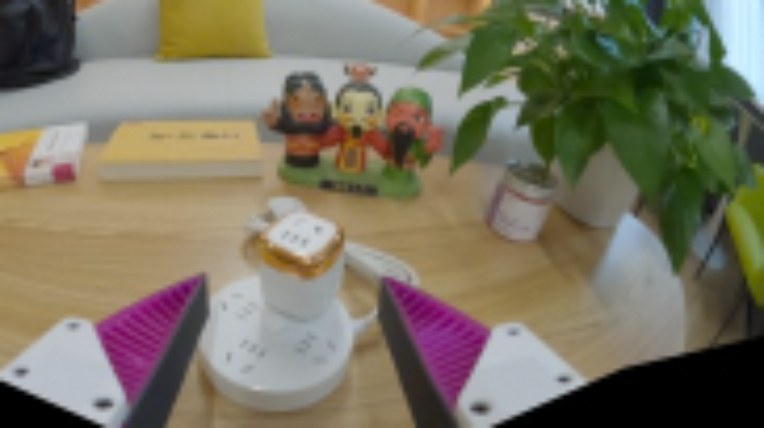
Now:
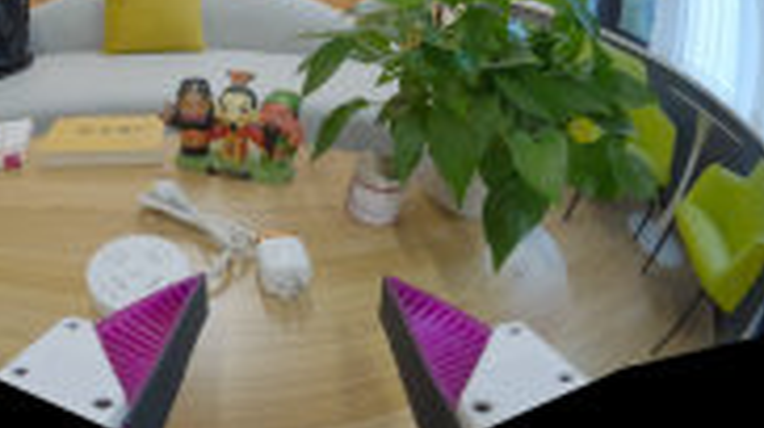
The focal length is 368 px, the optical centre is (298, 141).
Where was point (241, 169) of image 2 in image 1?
[363, 182]
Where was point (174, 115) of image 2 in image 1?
[281, 117]
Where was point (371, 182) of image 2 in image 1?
[522, 191]
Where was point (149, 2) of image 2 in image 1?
[208, 5]
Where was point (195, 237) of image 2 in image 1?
hidden
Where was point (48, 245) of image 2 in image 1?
[123, 285]
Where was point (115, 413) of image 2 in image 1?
on the gripper
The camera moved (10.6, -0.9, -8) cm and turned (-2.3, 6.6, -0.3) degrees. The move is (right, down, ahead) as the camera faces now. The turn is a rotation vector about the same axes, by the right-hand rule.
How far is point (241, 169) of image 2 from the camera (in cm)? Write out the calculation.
Same point in image 1: (363, 182)
Lens distortion: small
Without the rotation = (363, 182) rotated by (2.3, -6.6, 0.3) degrees = (320, 167)
Shift in x = 320 - 241 = 79 px
Pixels from centre = 320 - 298 = 22 px
Depth = (focal length * move right - pixels from centre * move ahead) / shift = (368 * 10.6 - 22 * (-8)) / 79 = (3900.8 - (-176)) / 79 = 4076.8 / 79 = 51.6 cm
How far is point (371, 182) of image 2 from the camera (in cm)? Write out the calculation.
Same point in image 1: (522, 191)
Lens distortion: too large to triangulate
Depth ≈ 42.8 cm
